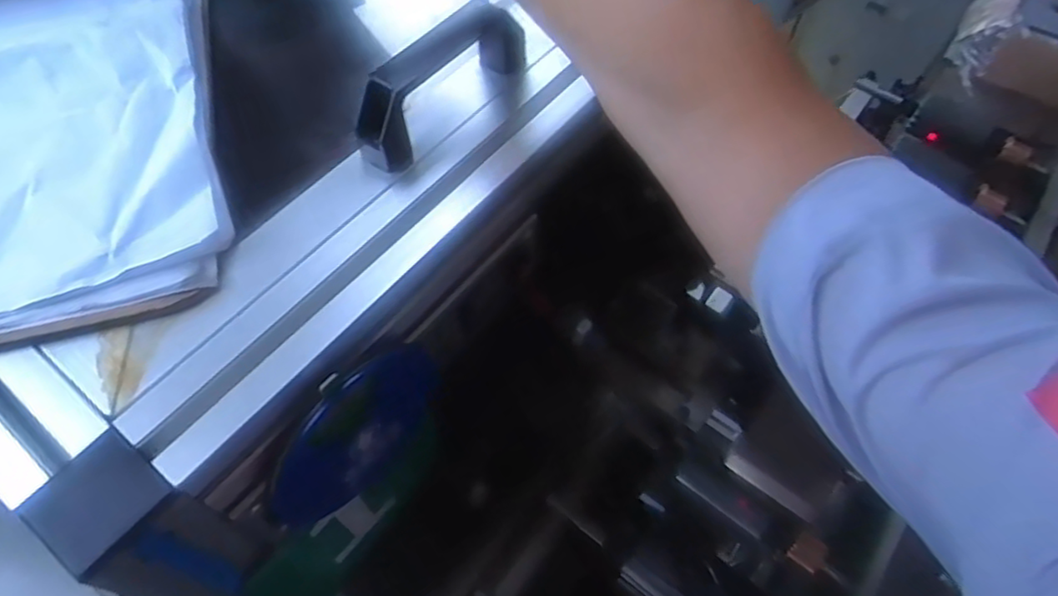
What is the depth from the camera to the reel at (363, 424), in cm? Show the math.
Edge pixels: (408, 343), (307, 525)
Actual span parallel to the image plane ≈ 10.1 cm
Span in pixels = √((408 - 307)² + (525 - 343)²) = 208 px
Focal length ≈ 650 px
Distance = focal length · actual span / span in pixels = 650 · 10.1 / 208 = 31.6 cm
